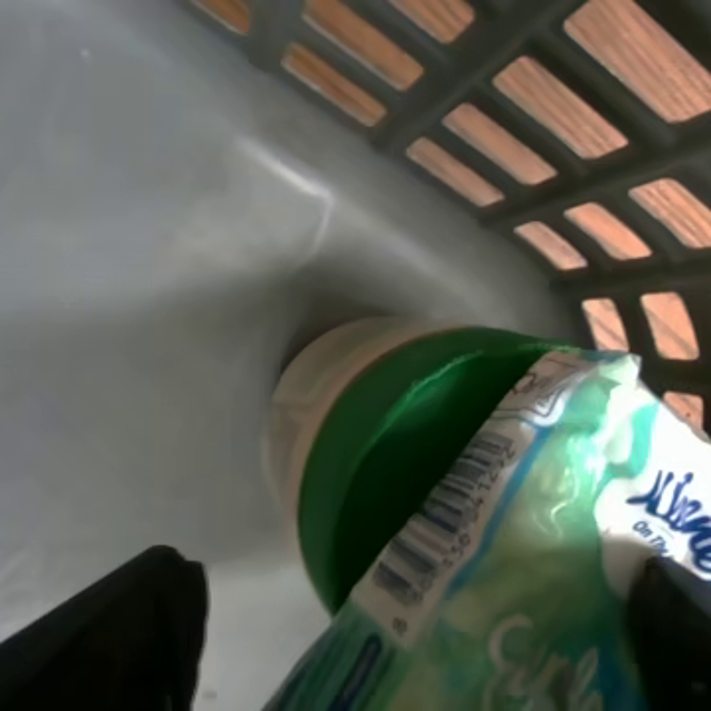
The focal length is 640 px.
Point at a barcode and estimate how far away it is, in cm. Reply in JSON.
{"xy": [427, 550], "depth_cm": 7.7}
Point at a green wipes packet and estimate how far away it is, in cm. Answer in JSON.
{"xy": [585, 486], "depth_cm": 7.6}
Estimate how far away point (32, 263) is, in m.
0.154
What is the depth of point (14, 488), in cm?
15.8
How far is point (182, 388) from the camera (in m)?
0.167
